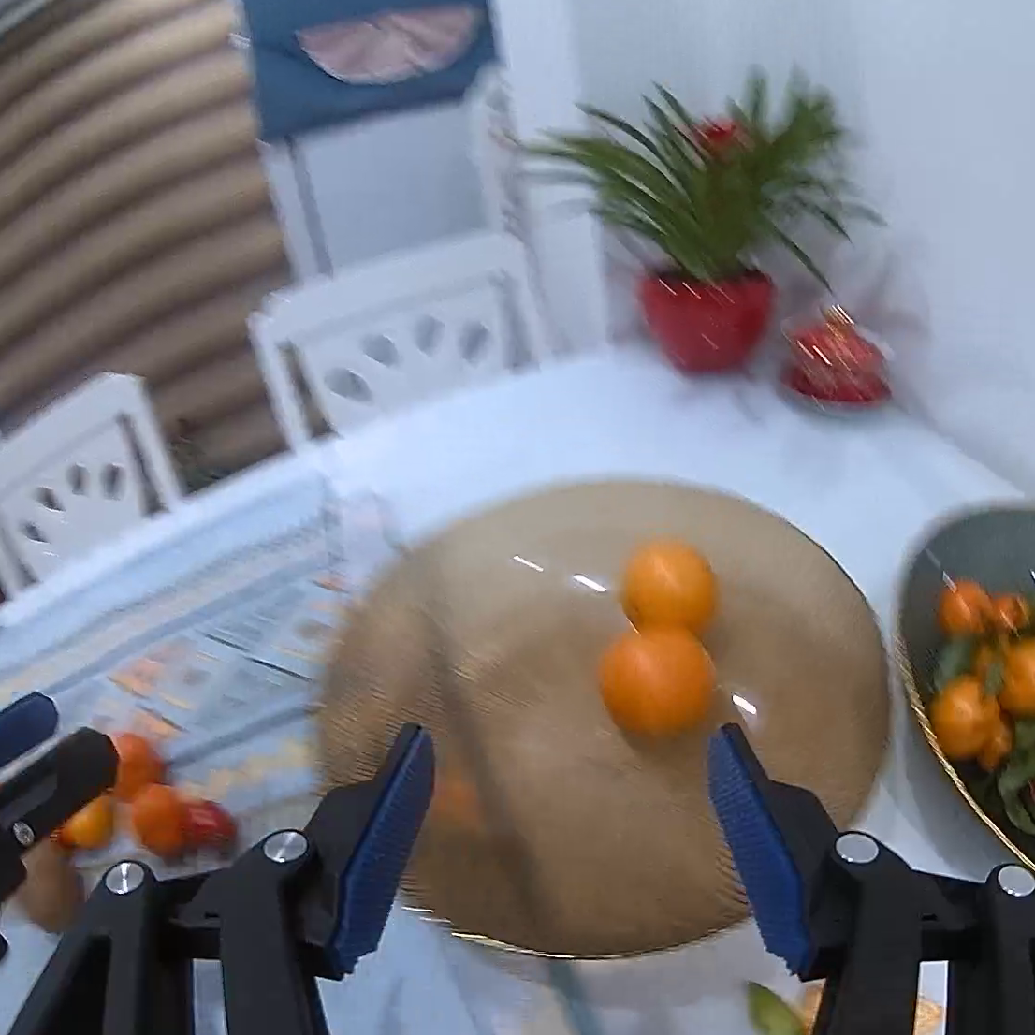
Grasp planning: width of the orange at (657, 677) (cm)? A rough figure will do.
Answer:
About 6 centimetres
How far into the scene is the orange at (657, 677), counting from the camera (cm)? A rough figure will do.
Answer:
About 27 centimetres
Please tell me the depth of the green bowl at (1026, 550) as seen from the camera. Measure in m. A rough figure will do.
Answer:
About 0.29 metres
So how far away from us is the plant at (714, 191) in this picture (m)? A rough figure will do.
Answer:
About 0.44 metres
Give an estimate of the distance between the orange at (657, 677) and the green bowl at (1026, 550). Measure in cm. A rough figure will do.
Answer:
About 26 centimetres
